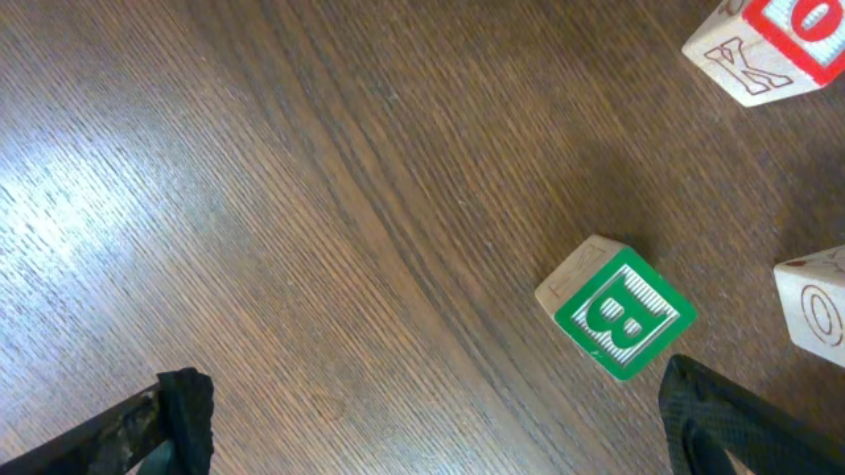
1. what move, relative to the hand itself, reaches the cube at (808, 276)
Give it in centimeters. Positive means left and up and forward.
-12.3, 0.2, 4.6
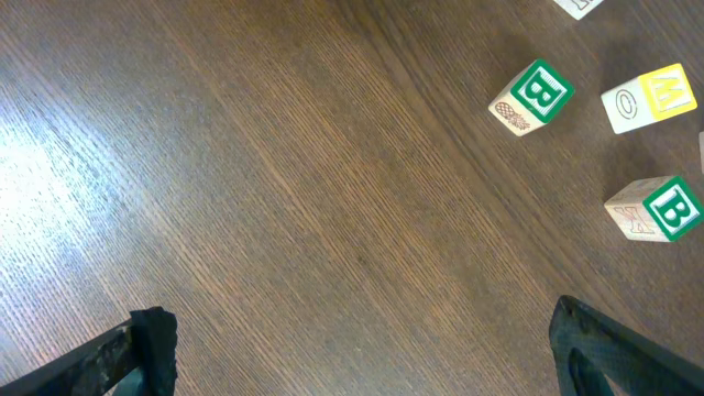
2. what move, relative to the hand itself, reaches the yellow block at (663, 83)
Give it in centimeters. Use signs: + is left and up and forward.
-19.0, 4.1, 15.4
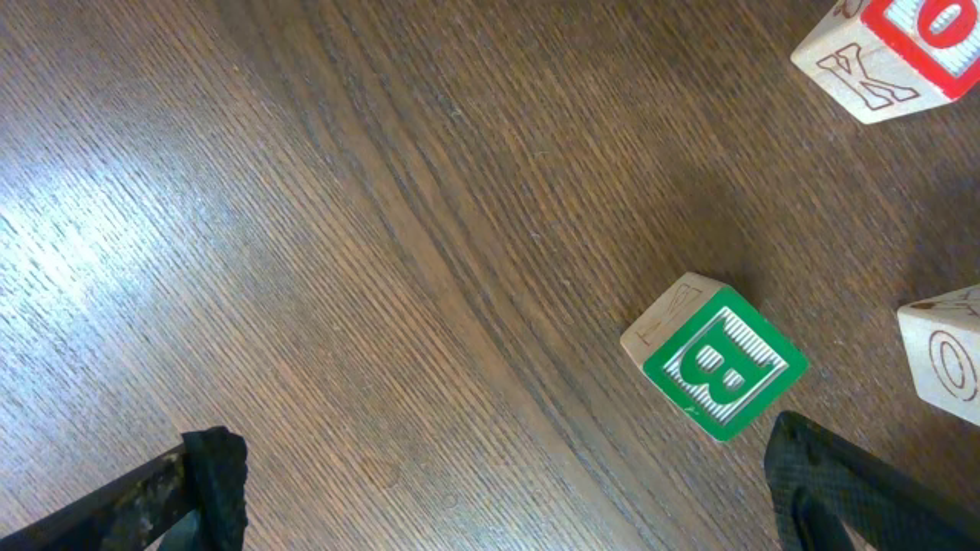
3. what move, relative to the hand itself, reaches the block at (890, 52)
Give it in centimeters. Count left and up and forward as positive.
-9.1, 6.9, 5.2
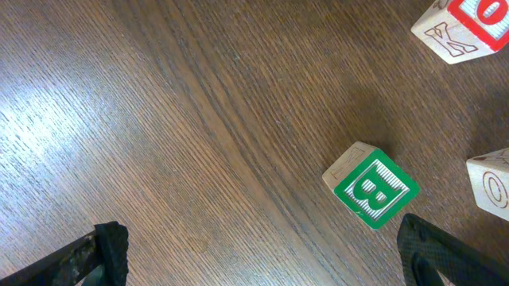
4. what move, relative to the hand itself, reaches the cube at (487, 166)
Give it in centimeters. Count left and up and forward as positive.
-12.3, 0.2, 4.6
